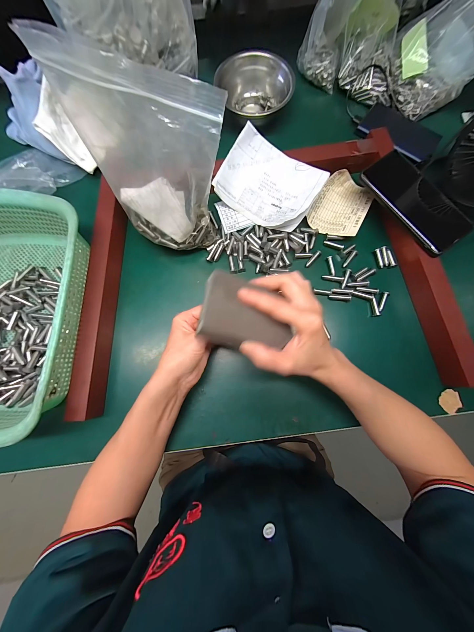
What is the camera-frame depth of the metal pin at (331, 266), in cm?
33.2
